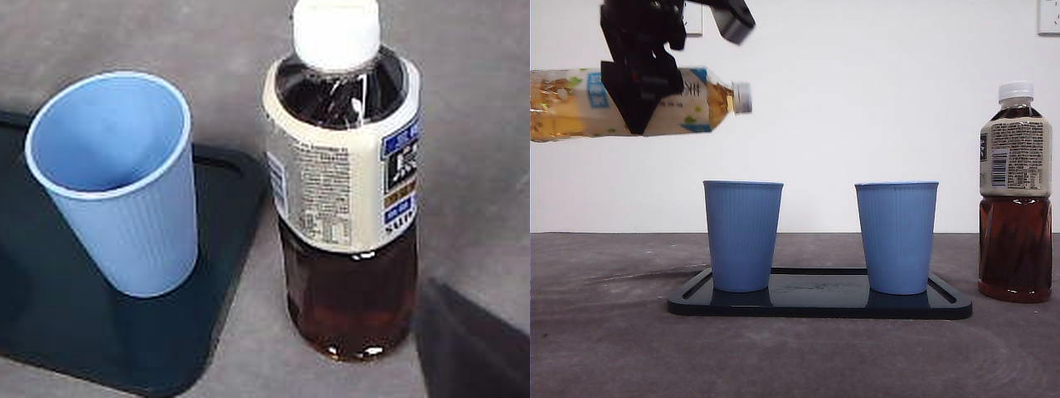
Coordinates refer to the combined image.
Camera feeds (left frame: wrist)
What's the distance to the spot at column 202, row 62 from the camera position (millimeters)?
About 586 millimeters.

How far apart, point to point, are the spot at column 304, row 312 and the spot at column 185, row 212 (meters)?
It comes to 0.076 meters.

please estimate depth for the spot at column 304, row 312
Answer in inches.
It's about 17.3 inches away.

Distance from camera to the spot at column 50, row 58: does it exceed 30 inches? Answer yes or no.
No

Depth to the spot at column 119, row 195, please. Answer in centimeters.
I'd estimate 39.0 centimeters.

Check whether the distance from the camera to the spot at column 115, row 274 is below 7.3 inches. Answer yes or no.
No

